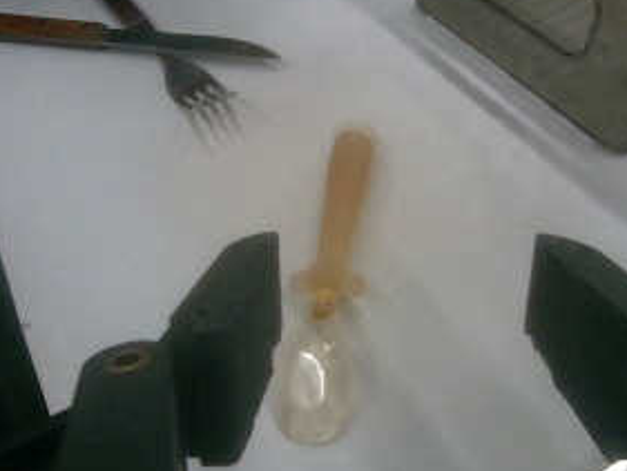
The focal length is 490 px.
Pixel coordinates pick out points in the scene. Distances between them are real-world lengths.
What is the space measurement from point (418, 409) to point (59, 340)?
13.7 centimetres

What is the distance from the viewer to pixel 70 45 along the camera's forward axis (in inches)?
11.52

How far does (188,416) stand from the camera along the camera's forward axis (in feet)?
0.234

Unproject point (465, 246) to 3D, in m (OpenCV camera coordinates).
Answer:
(0.062, 0.005, 0.191)

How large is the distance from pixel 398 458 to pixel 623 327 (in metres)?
0.108

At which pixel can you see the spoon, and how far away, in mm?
(326, 302), 173 mm

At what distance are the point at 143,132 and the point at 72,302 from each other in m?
0.091

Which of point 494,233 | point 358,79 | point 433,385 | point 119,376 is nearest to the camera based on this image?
point 119,376

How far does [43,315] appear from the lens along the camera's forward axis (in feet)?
0.661

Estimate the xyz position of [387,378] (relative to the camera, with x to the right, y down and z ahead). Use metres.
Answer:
(0.026, 0.050, 0.168)

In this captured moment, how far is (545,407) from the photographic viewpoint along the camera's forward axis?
0.155 meters

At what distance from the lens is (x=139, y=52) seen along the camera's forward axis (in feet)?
0.933

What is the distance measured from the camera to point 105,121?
0.845ft

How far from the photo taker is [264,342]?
0.086 metres

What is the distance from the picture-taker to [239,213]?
21.5cm

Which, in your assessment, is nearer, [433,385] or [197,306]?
[197,306]

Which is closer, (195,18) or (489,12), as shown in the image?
(489,12)

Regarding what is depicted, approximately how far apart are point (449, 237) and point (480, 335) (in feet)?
0.140
